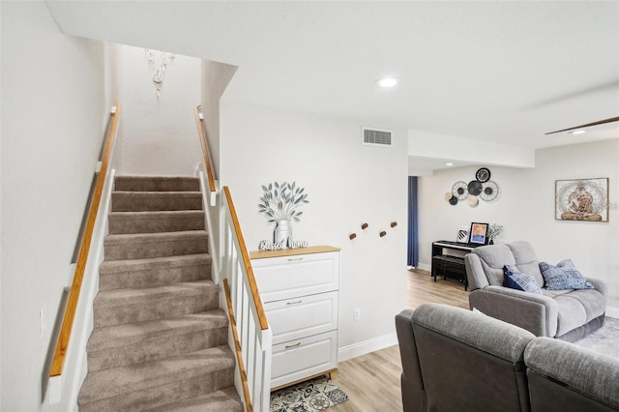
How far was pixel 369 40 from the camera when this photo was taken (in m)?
1.56

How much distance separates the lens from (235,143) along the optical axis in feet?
8.67

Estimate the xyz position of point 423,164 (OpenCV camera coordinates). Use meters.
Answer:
(2.04, -0.74, 5.51)

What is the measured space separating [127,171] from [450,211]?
6016 mm

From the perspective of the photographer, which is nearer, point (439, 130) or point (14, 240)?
point (14, 240)

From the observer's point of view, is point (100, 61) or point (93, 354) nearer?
point (93, 354)

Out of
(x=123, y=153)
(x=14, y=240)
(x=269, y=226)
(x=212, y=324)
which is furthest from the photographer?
(x=123, y=153)

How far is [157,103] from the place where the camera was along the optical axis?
4.44 m

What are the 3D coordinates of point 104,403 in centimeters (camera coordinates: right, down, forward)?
(-126, 122, 190)

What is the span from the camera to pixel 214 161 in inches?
113

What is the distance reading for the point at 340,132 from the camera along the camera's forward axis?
10.4 feet

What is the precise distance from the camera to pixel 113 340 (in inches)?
82.1

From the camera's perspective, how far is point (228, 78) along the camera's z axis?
2189mm

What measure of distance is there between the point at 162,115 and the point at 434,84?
3.82 metres

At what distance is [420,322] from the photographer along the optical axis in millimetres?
1760

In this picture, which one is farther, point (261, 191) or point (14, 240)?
point (261, 191)

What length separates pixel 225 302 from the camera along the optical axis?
8.13 ft

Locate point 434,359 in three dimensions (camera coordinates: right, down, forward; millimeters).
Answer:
(688, 842, 1689)

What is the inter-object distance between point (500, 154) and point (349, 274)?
3.16m

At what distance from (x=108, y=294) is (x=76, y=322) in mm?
535

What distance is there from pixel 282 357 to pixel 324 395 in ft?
1.57

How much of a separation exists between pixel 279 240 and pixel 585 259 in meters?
4.71

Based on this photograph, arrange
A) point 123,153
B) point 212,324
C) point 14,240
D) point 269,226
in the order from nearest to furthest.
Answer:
1. point 14,240
2. point 212,324
3. point 269,226
4. point 123,153
